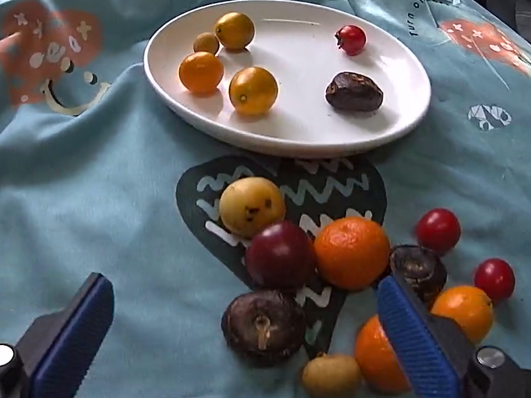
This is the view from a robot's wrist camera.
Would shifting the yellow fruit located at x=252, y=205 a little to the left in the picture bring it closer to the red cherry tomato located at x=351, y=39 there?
no

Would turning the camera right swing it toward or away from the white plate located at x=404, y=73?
toward

